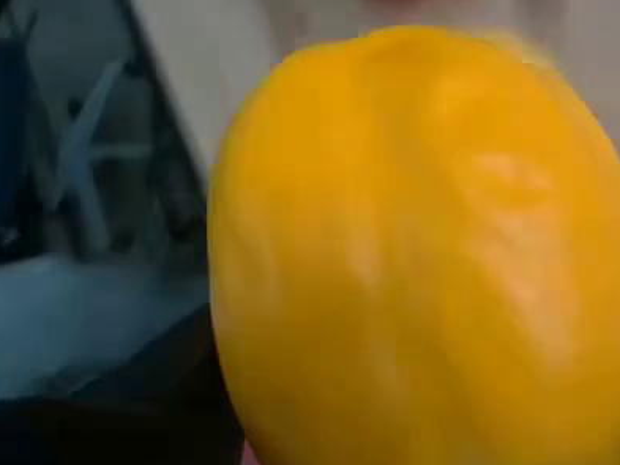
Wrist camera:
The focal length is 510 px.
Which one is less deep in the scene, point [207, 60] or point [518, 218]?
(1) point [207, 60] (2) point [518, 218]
2
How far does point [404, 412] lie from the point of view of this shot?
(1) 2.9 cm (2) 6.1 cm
2
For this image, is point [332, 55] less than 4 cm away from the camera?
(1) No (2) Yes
1
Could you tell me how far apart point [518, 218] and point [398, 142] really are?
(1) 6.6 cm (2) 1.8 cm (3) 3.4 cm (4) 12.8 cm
2
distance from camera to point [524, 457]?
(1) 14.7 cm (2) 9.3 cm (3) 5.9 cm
3
